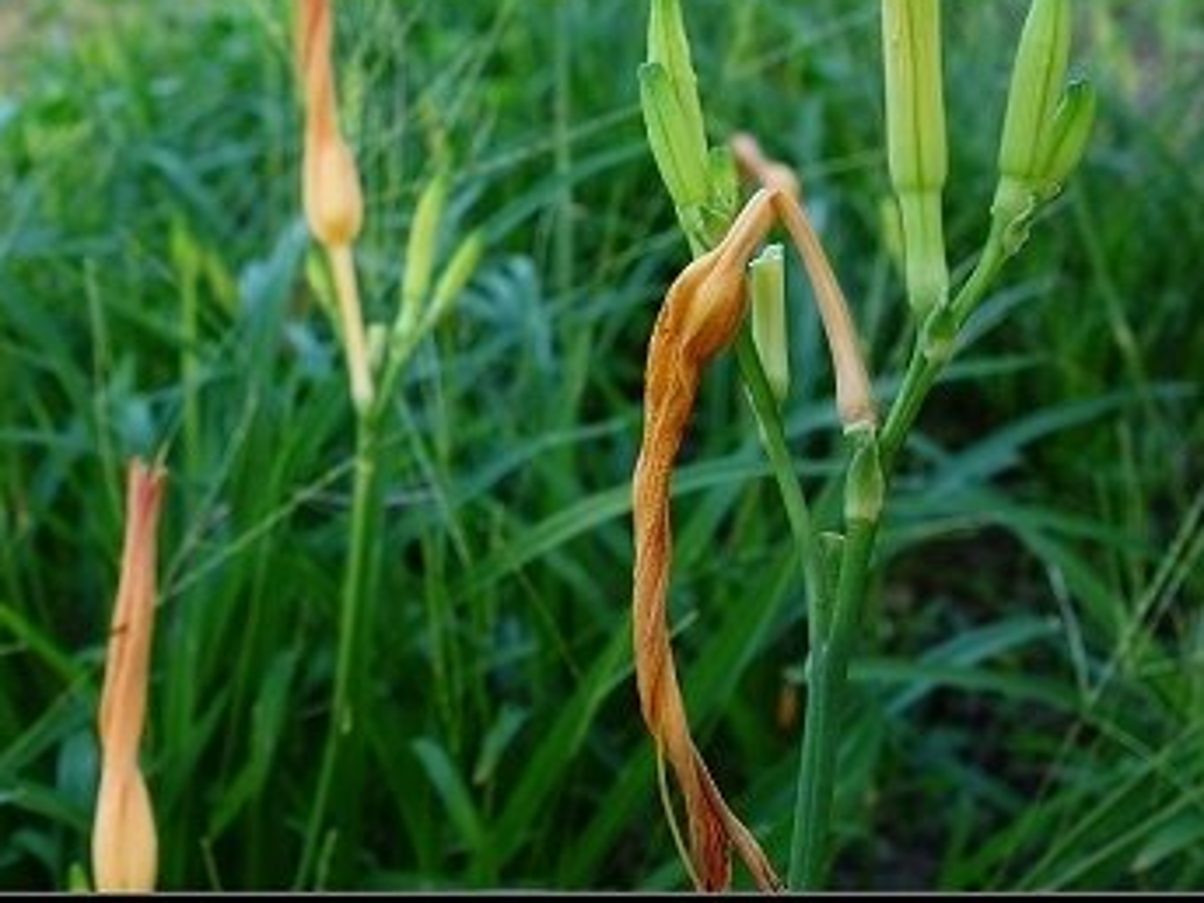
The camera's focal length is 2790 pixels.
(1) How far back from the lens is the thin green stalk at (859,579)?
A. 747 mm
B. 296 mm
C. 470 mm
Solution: C
